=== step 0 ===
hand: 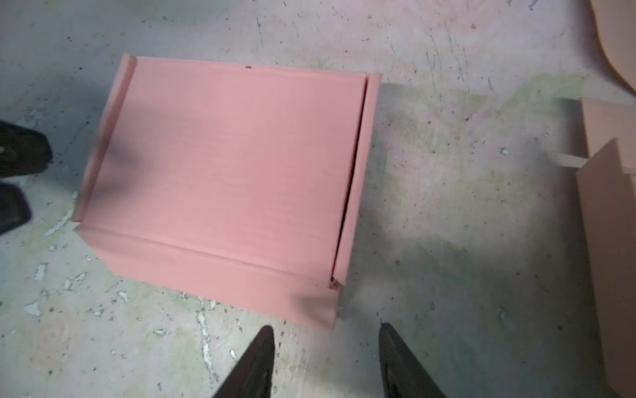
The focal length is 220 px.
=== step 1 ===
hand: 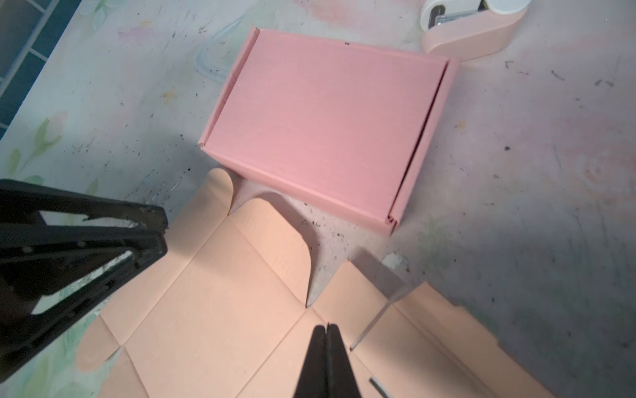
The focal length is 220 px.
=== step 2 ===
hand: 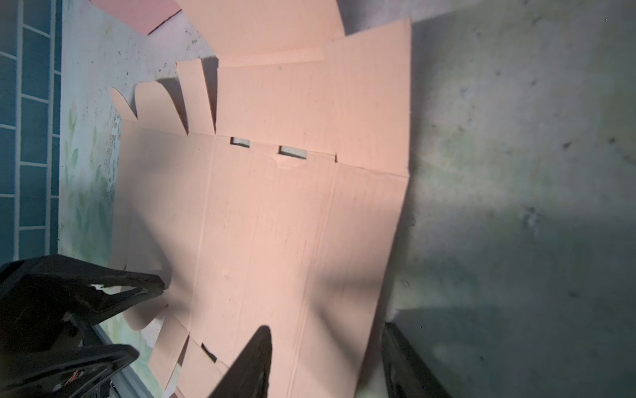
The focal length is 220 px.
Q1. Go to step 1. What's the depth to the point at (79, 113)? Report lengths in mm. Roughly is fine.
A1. 294 millimeters

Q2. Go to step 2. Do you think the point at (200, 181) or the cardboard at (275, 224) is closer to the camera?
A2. The cardboard at (275, 224)

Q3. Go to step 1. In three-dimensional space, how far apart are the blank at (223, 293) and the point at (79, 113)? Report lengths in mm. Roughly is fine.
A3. 318 millimeters

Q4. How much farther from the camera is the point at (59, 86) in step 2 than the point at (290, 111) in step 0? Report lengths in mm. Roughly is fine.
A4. 369 millimeters

